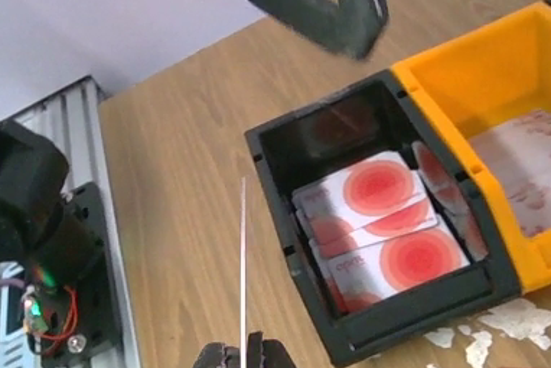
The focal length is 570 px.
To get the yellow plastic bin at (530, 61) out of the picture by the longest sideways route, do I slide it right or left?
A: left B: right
A
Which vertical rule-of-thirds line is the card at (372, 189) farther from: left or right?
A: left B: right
A
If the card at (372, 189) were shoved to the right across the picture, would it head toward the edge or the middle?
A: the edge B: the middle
A
